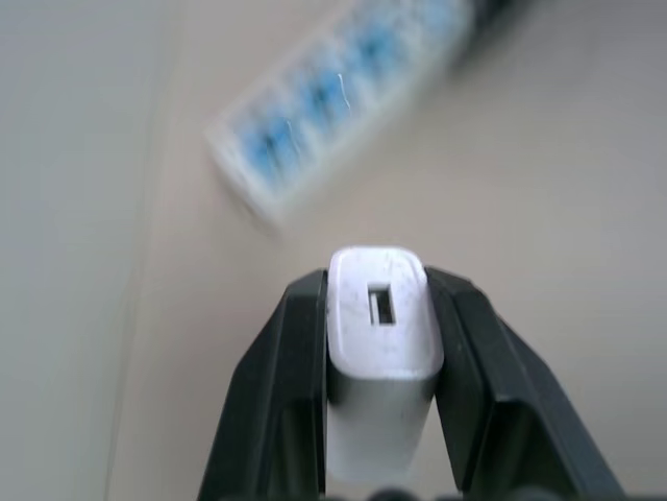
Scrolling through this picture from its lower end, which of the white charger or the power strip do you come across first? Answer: the white charger
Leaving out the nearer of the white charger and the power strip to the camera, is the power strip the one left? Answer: yes
